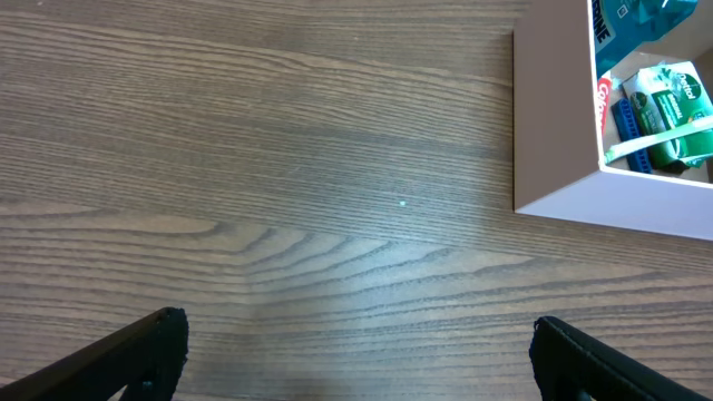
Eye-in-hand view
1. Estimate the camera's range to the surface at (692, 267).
29.9 cm
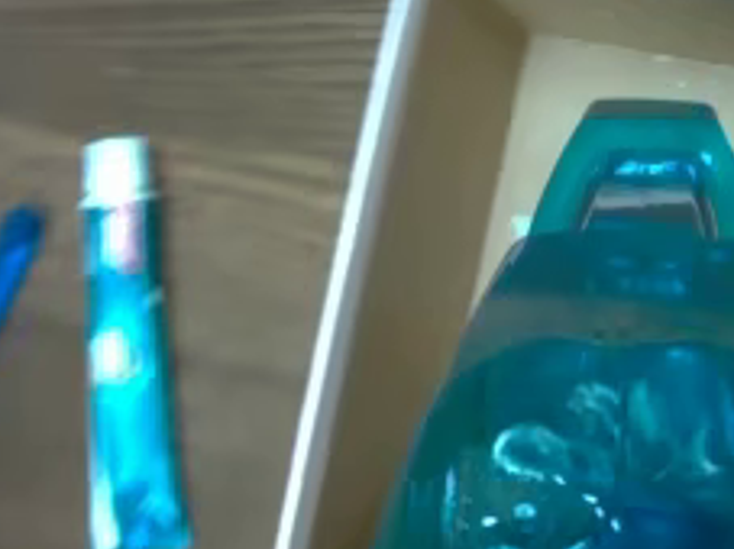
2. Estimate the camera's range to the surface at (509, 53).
32.8 cm
